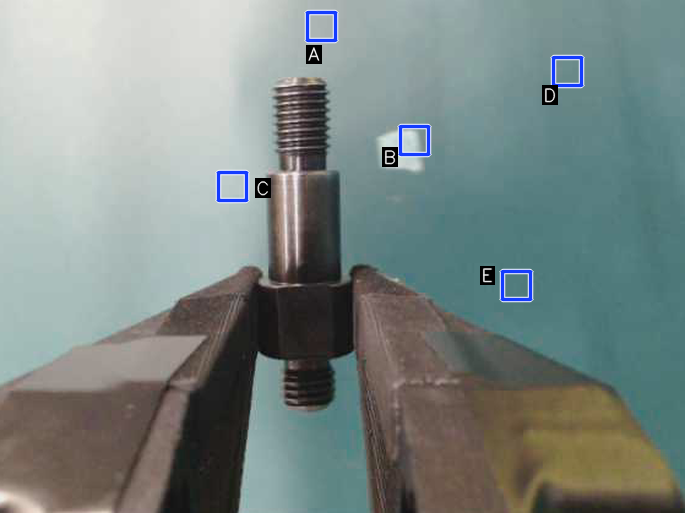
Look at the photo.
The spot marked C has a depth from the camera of 9.8 inches.
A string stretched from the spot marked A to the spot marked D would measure 3.1 inches.
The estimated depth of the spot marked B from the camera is 9.8 inches.
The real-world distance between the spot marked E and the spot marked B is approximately 2.2 inches.
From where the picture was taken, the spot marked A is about 10.3 inches away.
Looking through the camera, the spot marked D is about 9.9 inches away.
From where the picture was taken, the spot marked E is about 9.3 inches away.
